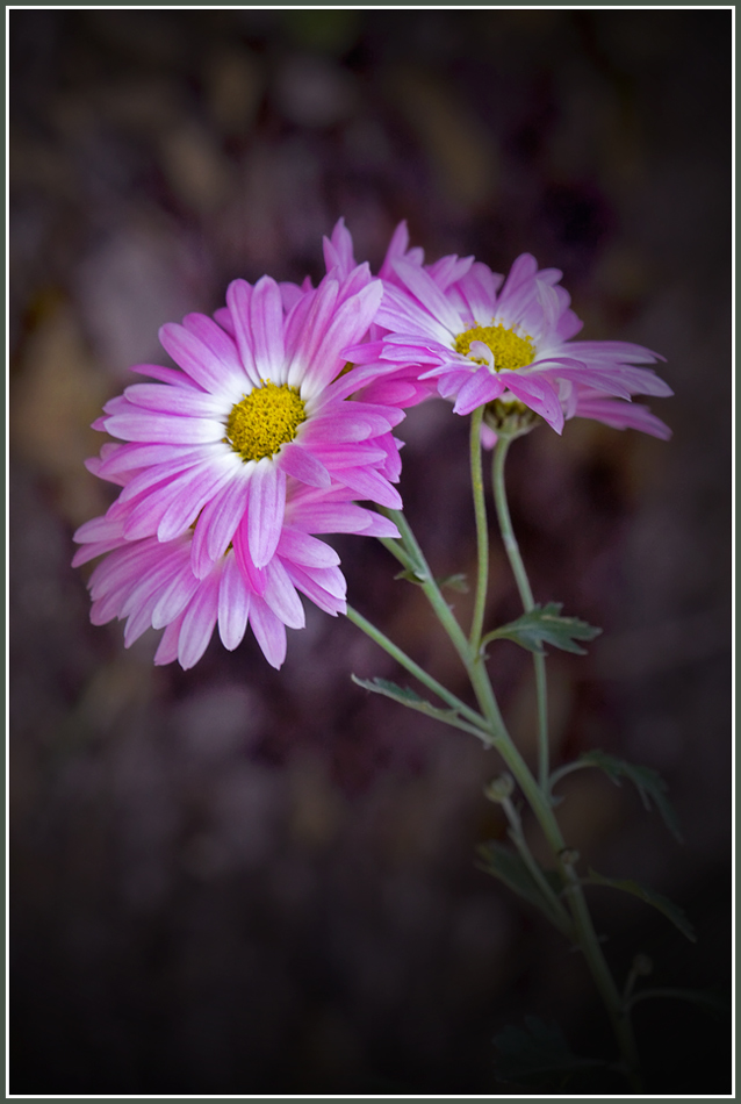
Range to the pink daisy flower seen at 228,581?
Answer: ~17.5 cm
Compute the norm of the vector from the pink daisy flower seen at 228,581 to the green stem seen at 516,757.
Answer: ~7.3 cm
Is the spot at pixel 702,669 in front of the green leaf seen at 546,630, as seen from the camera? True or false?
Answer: false
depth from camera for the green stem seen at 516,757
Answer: ~21.1 cm
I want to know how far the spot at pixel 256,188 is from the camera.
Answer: ~28.8 cm
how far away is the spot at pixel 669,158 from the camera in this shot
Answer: ~26.3 cm
